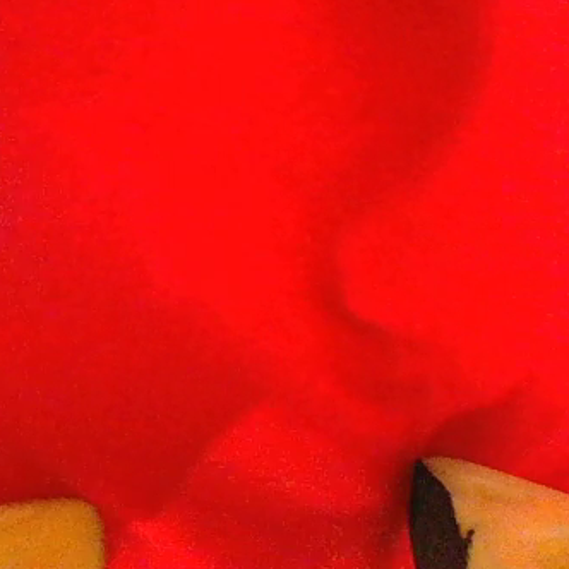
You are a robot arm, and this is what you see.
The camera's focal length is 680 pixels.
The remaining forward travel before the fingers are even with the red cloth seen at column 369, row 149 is 0.6 centimetres.
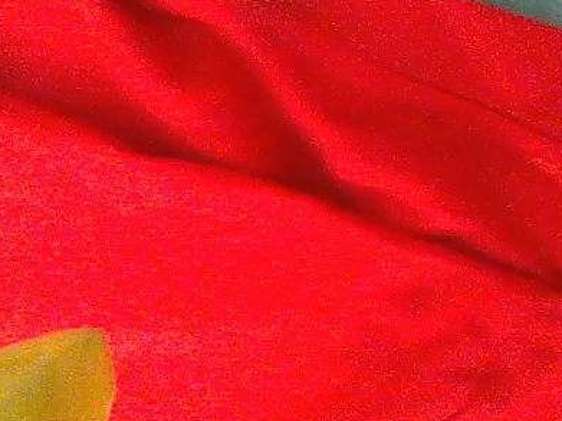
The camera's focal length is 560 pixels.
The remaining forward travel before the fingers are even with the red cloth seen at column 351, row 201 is 4.0 centimetres.
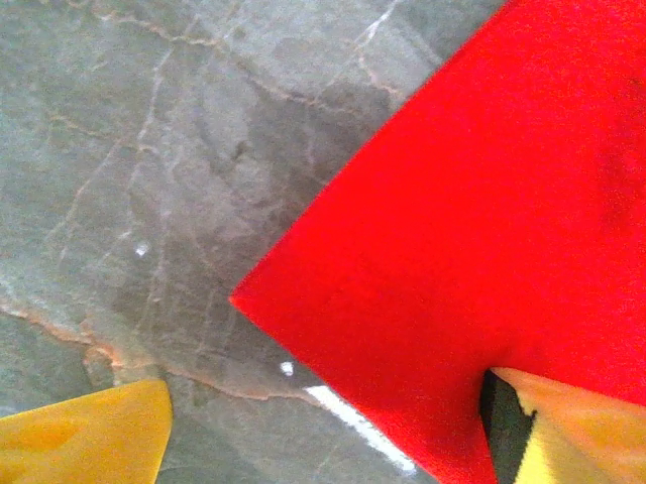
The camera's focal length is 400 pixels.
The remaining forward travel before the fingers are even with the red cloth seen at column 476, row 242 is 0.8 centimetres.
